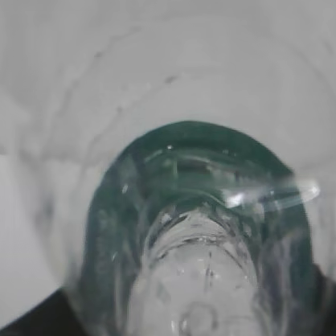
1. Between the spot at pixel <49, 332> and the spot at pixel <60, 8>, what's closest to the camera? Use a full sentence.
In the depth comparison of the spot at pixel <49, 332> and the spot at pixel <60, 8>, the closer one is the spot at pixel <49, 332>.
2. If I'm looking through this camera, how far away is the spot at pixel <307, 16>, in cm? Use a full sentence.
The picture puts the spot at pixel <307, 16> at a depth of 36.1cm.
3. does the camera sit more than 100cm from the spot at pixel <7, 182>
No.
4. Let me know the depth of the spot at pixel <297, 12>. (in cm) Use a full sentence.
From the viewpoint of this photo, the spot at pixel <297, 12> is 36.2cm away.
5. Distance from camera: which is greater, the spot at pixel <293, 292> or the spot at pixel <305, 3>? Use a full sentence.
Of the two, the spot at pixel <293, 292> and the spot at pixel <305, 3>, the farther is the spot at pixel <305, 3>.
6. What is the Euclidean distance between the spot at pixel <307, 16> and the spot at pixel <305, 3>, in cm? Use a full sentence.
The real-world distance between the spot at pixel <307, 16> and the spot at pixel <305, 3> is approximately 1.2cm.
